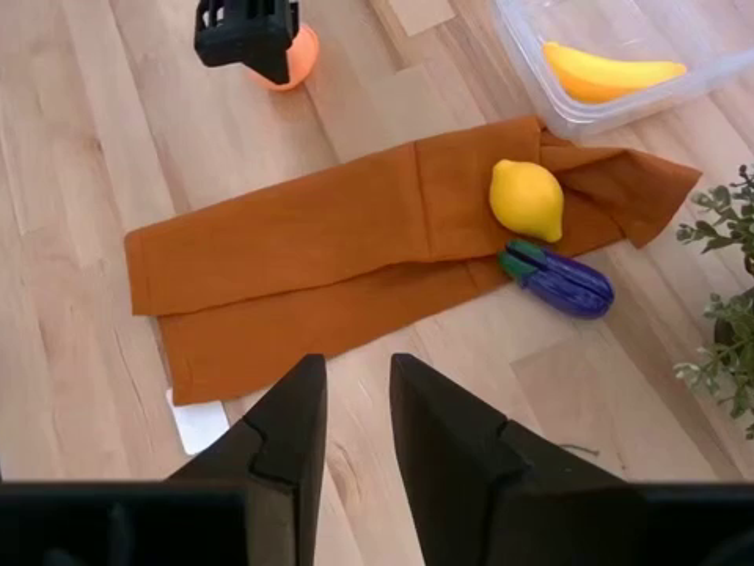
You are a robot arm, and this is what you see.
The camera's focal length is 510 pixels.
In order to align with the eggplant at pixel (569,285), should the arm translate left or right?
right
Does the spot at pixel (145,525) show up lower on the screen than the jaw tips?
yes
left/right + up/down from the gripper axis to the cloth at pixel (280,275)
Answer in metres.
left 0.038 metres, down 0.068 metres
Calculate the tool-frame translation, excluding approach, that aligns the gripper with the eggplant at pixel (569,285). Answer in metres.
right 0.150 metres, down 0.055 metres
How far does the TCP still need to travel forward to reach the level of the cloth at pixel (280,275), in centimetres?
about 26.2 centimetres
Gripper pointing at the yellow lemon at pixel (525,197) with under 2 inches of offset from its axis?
no
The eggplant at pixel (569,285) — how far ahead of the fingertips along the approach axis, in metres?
about 0.207 metres
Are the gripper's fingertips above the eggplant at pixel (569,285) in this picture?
no
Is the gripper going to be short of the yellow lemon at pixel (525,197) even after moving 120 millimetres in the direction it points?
yes
